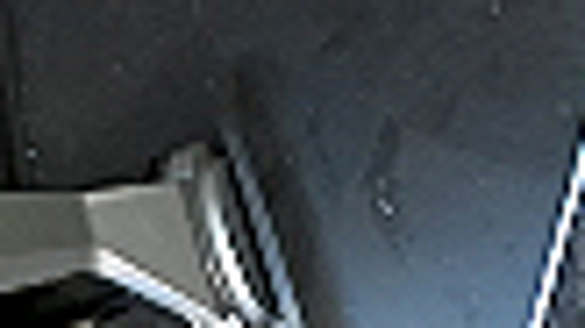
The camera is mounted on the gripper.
farther object (the point at [203, 10] | the point at [60, 203]): the point at [203, 10]
the point at [531, 174] distance from viewpoint: 39.0 cm
real distance the point at [374, 281] to the point at [60, 203]: 22.3 cm
the point at [545, 146] distance from viewpoint: 39.1 cm
measured distance the point at [210, 82] to the point at [103, 295]: 23.1 cm
farther from viewpoint the point at [210, 82] vs the point at [103, 295]: the point at [210, 82]
